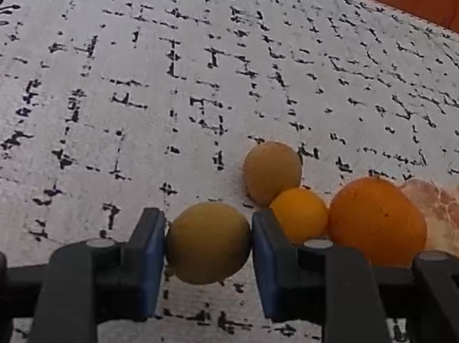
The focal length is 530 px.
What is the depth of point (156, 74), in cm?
27.6
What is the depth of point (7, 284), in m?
0.089
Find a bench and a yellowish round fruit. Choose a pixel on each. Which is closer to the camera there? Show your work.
Bench: pixel (88, 77), depth ≈ 25.4 cm
Yellowish round fruit: pixel (206, 243), depth ≈ 13.5 cm
Depths: 13.5 < 25.4
Closer to the camera: yellowish round fruit
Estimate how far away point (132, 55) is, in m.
0.286
